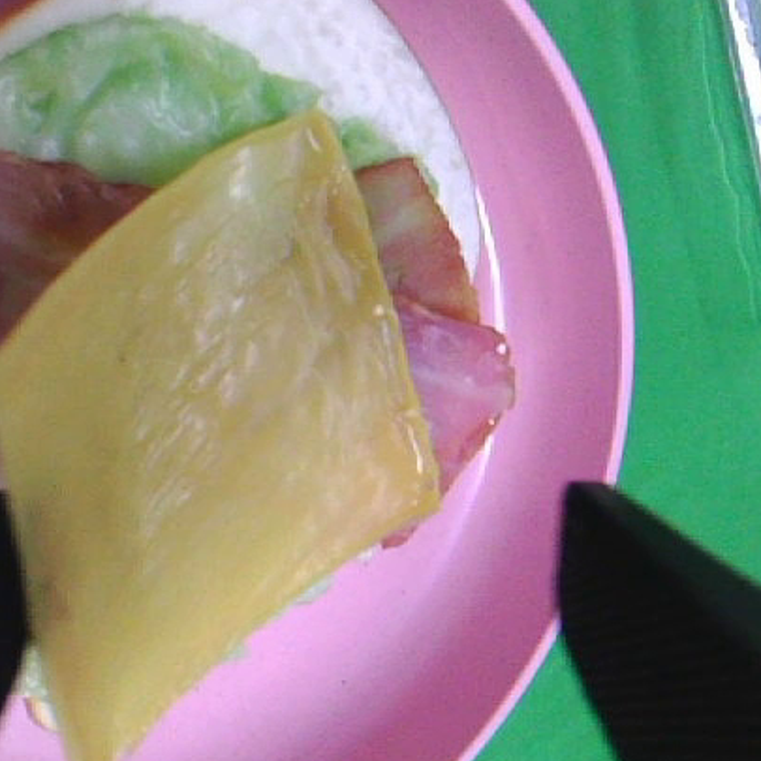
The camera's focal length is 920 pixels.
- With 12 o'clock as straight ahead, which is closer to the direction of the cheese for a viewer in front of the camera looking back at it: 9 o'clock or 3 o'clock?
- 3 o'clock
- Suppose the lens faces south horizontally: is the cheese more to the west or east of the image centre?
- east
